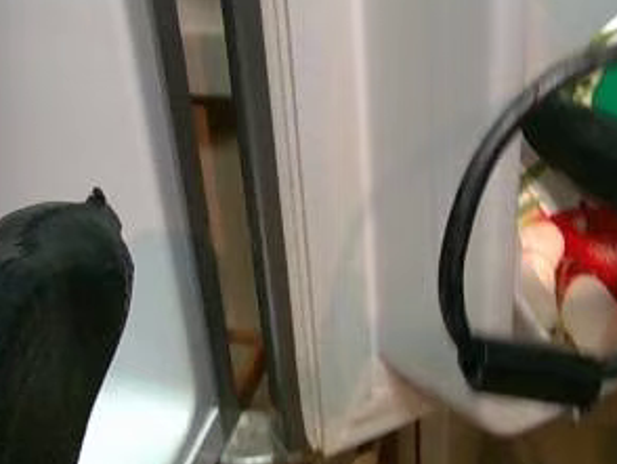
Q: Estimate the true distance between the spot at pixel (548, 158) and the spot at pixel (578, 240). Say it as you would aloud.
A: twenty-nine millimetres
Q: Estimate the distance that separates the spot at pixel (19, 456) and the spot at pixel (36, 372). Say it as you would aloud.
A: seven millimetres
Q: Guess how far the spot at pixel (143, 175) is from the lens. Say it as you would aloud.
A: three hundred fourteen millimetres
Q: Estimate the depth separation of the spot at pixel (540, 156) relative to the spot at pixel (19, 456). Say it as you would aloud.
A: two hundred eighteen millimetres
Q: What's farther from the viewpoint: the spot at pixel (443, 95) or the spot at pixel (36, 372)?
A: the spot at pixel (443, 95)
Q: Is the spot at pixel (548, 158) less than 400 millimetres away from where the picture was taken?
A: yes
Q: Please tell me the depth of the spot at pixel (578, 240) as seen from the camera. Say it as you would aloud.
A: two hundred eighty millimetres
